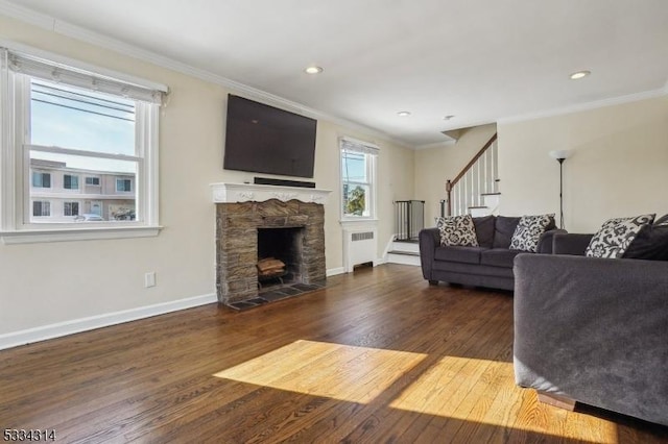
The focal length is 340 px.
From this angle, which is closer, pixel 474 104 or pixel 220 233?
pixel 220 233

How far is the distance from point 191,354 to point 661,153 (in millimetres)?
5605

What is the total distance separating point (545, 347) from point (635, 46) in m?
3.03

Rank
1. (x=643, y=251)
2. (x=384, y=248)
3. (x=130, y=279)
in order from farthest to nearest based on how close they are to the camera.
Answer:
(x=384, y=248) → (x=130, y=279) → (x=643, y=251)

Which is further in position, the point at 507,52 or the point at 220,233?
the point at 220,233

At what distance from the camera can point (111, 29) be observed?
2697 millimetres

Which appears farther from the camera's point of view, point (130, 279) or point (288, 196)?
point (288, 196)

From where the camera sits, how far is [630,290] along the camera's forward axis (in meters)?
1.43

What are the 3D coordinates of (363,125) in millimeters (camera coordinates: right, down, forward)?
(497, -1612, 5684)

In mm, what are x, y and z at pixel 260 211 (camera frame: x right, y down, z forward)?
(-843, -126, 3898)

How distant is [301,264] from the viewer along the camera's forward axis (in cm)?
452

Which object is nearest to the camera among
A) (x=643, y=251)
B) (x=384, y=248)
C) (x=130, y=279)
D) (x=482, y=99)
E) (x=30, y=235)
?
(x=643, y=251)

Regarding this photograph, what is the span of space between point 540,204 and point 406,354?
3.90 m

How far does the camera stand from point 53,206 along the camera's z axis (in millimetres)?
2688

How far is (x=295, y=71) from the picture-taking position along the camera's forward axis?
3.50 metres

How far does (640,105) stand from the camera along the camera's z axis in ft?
14.0

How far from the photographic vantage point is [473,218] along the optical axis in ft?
16.0

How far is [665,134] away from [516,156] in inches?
64.5

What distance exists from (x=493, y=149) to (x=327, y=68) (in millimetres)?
3679

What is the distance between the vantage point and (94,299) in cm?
282

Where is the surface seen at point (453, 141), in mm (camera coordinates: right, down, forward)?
(2397, -1622, 6824)

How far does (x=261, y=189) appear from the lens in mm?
3881

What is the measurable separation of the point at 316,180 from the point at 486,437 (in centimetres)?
394
